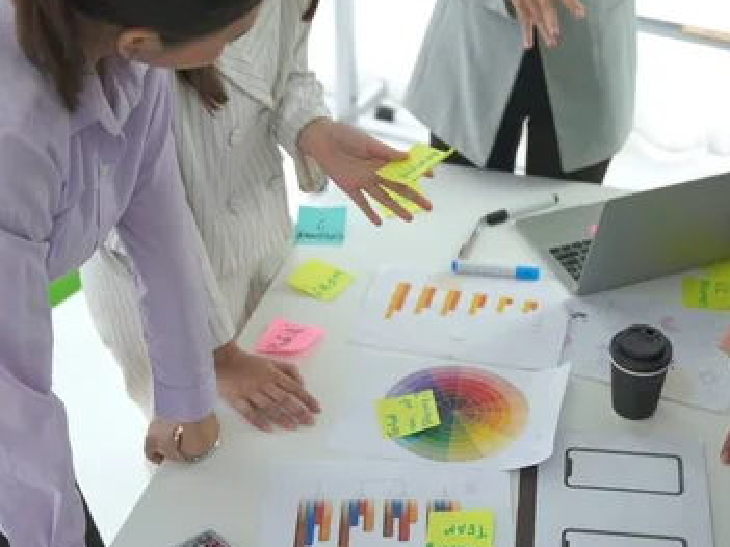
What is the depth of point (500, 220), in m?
1.793
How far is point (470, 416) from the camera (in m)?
1.429
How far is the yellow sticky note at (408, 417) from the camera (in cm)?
141.3
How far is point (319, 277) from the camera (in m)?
1.639
